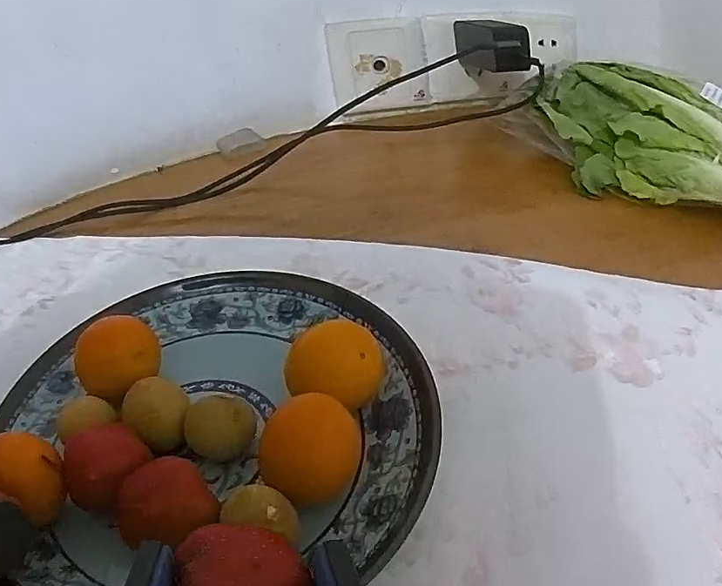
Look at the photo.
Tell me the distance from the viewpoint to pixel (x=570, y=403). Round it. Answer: 20 cm
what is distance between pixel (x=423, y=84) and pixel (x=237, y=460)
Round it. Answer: 41 cm
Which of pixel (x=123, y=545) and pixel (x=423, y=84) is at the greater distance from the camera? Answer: pixel (x=423, y=84)
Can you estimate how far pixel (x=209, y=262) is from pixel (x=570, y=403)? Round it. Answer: 21 cm
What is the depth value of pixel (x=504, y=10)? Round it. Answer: 47 cm
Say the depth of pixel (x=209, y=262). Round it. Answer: 30 cm
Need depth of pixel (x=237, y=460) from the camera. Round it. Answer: 18 cm
